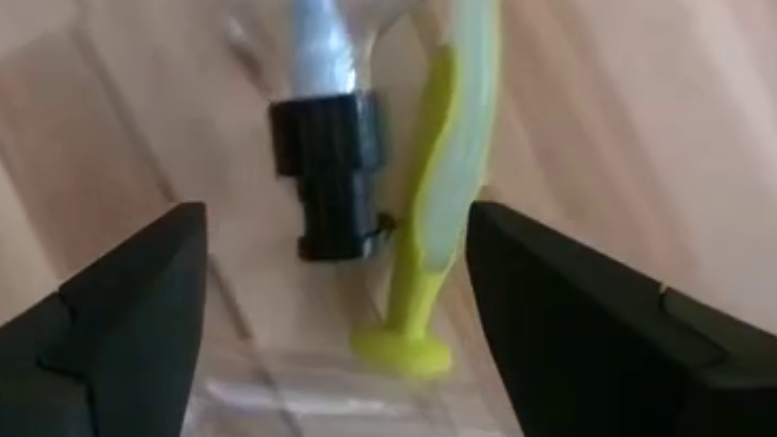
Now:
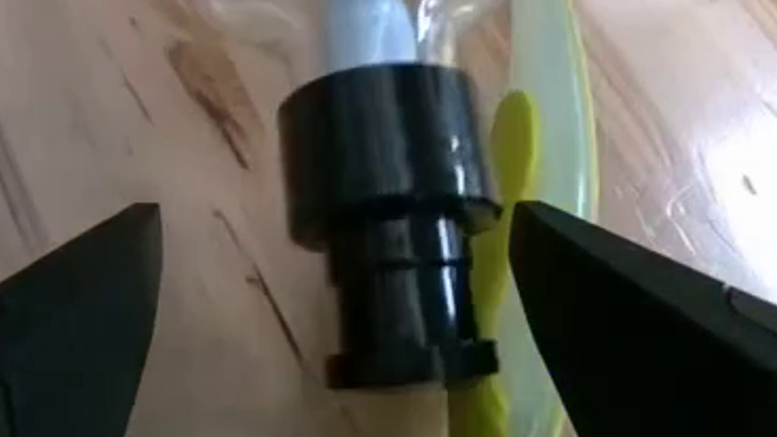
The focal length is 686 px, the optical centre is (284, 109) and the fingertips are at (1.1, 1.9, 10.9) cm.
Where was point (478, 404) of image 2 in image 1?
[407, 249]
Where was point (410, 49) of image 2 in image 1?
[345, 80]
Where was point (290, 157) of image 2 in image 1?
[277, 140]
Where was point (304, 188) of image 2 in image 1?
[282, 156]
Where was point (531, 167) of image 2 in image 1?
[451, 101]
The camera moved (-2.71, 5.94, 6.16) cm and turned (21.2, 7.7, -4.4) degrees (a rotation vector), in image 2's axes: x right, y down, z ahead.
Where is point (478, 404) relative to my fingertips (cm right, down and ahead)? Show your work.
Match in image 1: (407, 249)
Lens distortion: small
With the camera's turn undone = (407, 249) rotated by (-21.2, -7.7, 4.4) degrees = (301, 553)
Disparity in x = 301 - 478 = -177 px
Pixels from centre = 301 - 284 = 17 px
Depth = (focal length × move right - pixels from centre × move ahead) / disparity = (686 × (-2.71) - 17 × 6.16) / (-177) = (-1859.06 - 104.72) / (-177) = -1963.78 / (-177) = 11.1 cm
Right of the camera = (x - centre x) × depth / focal length = (478 - 284) × 11.1 / 686 = 3.1 cm
Down from the camera = (y - centre y) × depth / focal length = (404 - 109) × 11.1 / 686 = 4.8 cm
From the fingertips = (right, down, depth) - fingertips = (3.1, 4.8, 11.1) - (1.1, 1.9, 10.9) = (2.0, 2.9, 0.2) cm
Between the fingers? no
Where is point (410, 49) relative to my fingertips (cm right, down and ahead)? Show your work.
Match in image 1: (345, 80)
Lens distortion: small
With the camera's turn undone = (345, 80) rotated by (-21.2, -7.7, 4.4) degrees = (244, 344)
Disparity in y = 344 - 49 = 295 px
Pixels from centre = 344 - 109 = 235 px
Depth = (focal length × move down - pixels from centre × move ahead) / disparity = (686 × 5.94 - 235 × 6.16) / 295 = (4074.84 - 1447.6) / 295 = 2627.24 / 295 = 8.9 cm
Right of the camera = (x - centre x) × depth / focal length = (410 - 284) × 8.9 / 686 = 1.6 cm
Down from the camera = (y - centre y) × depth / focal length = (49 - 109) × 8.9 / 686 = -0.8 cm
From the fingertips = (right, down, depth) - fingertips = (1.6, -0.8, 8.9) - (1.1, 1.9, 10.9) = (0.5, -2.7, -2.0) cm
Between the fingers? no
